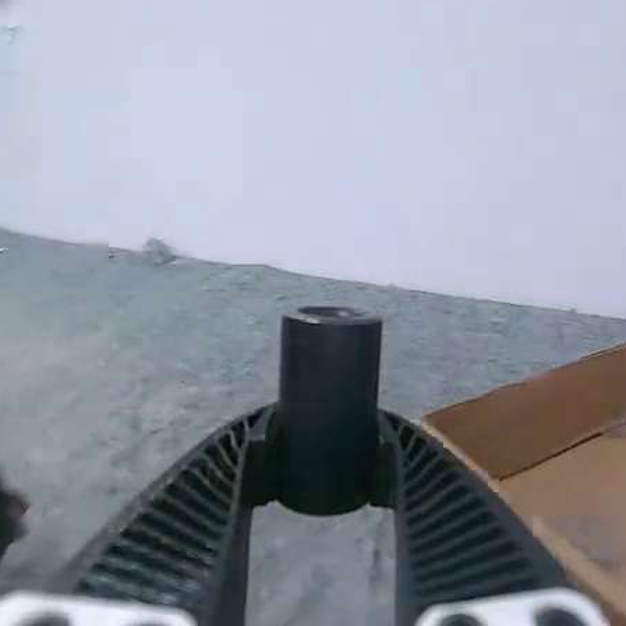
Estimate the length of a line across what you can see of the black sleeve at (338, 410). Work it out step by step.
Real span: about 1.9 cm
Edge pixels: (276, 409), (376, 412)
Apparent span = sqrt((376 - 276)^2 + (412 - 409)^2) = 100 px
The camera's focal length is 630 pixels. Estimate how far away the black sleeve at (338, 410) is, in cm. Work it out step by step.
Depth = focal length * real span / apparent span = 630 * 1.9 / 100 = 12.0 cm
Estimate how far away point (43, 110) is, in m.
0.657
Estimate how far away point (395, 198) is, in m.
0.554
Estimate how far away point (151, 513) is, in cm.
8.9
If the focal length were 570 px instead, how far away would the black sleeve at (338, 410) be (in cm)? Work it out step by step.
Depth = focal length * real span / apparent span = 570 * 1.9 / 100 = 10.8 cm
